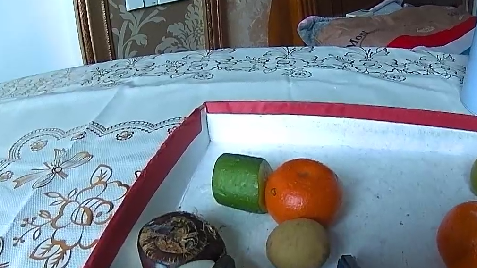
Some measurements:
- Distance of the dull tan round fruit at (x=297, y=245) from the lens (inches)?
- 6.5 in
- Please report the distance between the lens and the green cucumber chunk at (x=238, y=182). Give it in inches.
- 7.8 in
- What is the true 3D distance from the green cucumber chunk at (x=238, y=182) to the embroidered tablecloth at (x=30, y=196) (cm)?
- 17.7 cm
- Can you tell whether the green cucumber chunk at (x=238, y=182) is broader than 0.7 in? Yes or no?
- Yes
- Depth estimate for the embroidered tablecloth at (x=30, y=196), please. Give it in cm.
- 22.7 cm
